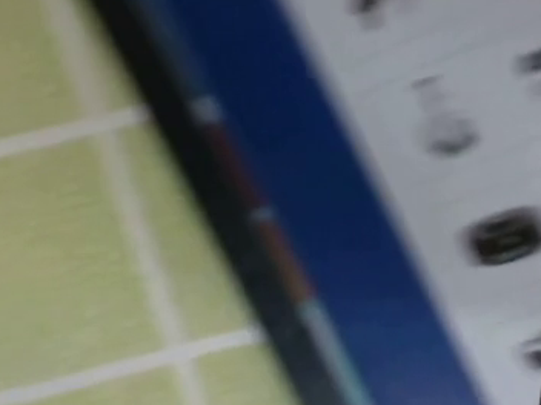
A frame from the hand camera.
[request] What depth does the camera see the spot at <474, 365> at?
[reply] About 18.1 centimetres.
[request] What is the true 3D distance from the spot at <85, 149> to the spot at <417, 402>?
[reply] About 8.0 centimetres.
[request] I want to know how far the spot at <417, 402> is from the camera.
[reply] About 18.2 centimetres.
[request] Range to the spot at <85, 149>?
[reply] About 17.0 centimetres.
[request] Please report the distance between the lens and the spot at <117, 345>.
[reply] About 17.6 centimetres.
